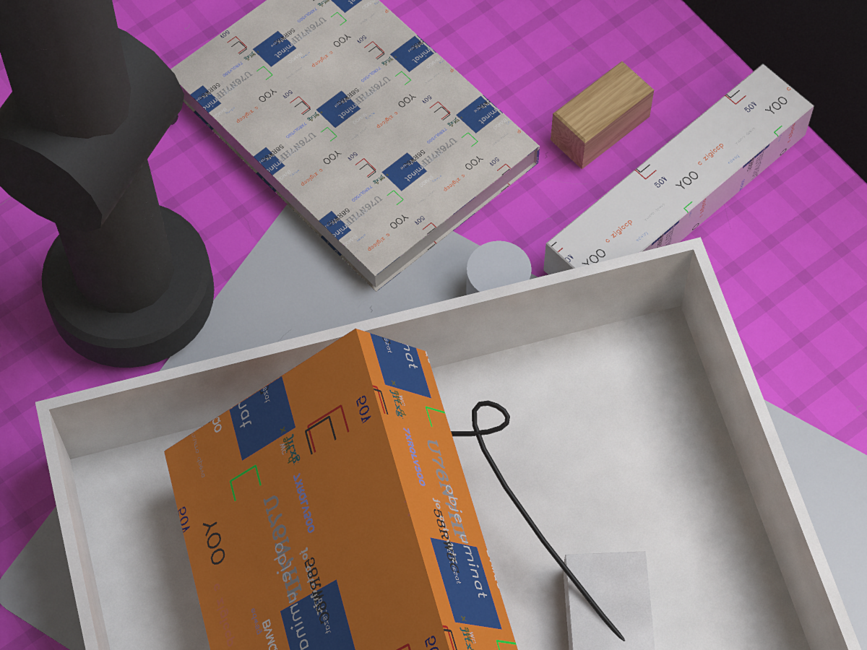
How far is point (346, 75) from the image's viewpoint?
129.1 cm

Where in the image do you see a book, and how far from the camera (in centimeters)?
(355, 126), 127.3 centimeters

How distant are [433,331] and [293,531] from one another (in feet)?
0.55

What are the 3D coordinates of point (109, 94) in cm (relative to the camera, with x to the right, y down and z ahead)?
(-16.5, -11.7, 100.7)

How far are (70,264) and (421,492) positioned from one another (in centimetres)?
28.0

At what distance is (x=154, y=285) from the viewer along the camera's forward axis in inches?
46.70

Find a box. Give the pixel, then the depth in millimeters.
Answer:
(688, 175), 1238 millimeters

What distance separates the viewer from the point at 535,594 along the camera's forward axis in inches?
45.21

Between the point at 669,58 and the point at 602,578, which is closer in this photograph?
the point at 602,578

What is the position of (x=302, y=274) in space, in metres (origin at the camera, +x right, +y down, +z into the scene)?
(-0.083, -0.032, 1.249)

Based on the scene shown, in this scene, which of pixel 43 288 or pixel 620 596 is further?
pixel 43 288

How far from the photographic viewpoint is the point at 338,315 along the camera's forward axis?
1235 millimetres

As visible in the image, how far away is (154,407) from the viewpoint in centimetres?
115.9

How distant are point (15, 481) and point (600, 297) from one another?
0.37 meters

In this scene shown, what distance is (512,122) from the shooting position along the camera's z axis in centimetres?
127.5

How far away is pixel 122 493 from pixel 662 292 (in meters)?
0.35

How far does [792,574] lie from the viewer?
1130mm

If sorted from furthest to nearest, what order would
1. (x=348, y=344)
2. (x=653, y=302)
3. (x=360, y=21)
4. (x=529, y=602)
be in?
(x=360, y=21)
(x=653, y=302)
(x=529, y=602)
(x=348, y=344)

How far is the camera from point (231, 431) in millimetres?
1108
